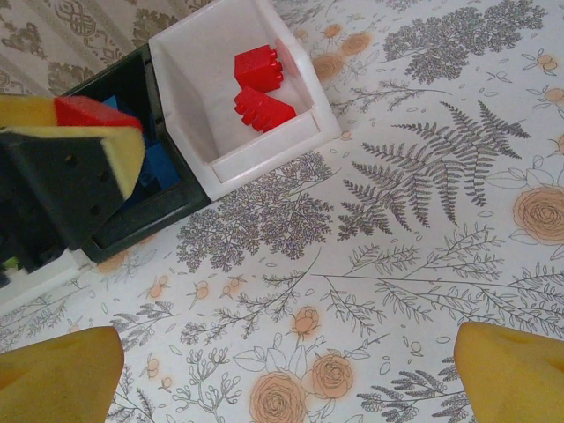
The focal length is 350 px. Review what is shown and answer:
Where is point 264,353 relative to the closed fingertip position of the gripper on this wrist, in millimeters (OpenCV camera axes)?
(-15, 65, 150)

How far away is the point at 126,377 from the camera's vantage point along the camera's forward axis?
0.894 feet

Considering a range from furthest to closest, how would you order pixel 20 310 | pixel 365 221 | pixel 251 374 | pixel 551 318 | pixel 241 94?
pixel 20 310, pixel 241 94, pixel 365 221, pixel 251 374, pixel 551 318

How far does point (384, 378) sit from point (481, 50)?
27.9cm

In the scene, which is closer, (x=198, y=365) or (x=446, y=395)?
(x=446, y=395)

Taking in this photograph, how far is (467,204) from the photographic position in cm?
24.1

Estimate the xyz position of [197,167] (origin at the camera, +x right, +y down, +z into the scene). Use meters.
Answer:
(-0.070, -0.035, 0.277)

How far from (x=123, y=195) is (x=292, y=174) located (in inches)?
6.25

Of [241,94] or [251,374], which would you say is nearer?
[251,374]

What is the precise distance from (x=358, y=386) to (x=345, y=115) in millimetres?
222

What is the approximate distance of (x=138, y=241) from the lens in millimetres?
301

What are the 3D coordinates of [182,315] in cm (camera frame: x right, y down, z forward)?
(-8.3, 8.5, 28.0)

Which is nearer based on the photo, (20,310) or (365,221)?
(365,221)

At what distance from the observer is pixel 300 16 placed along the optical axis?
1.331 feet

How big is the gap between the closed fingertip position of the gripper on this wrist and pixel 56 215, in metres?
0.126

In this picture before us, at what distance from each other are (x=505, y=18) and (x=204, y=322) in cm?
36.7

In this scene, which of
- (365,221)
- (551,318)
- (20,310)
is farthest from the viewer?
(20,310)

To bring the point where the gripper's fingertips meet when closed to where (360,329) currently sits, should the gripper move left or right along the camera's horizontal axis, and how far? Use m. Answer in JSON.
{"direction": "right", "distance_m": 0.050}

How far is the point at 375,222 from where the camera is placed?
0.259m

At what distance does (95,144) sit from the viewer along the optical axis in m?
0.157

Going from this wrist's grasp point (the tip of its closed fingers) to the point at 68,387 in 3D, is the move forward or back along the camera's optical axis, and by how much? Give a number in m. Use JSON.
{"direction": "back", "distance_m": 0.021}

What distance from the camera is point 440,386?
19.9 cm

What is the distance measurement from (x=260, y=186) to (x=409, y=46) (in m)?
0.195

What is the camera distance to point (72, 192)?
15.6 cm

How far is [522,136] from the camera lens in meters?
0.249

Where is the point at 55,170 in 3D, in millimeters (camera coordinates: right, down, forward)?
(-99, -18, 147)

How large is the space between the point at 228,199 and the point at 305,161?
3.09 inches
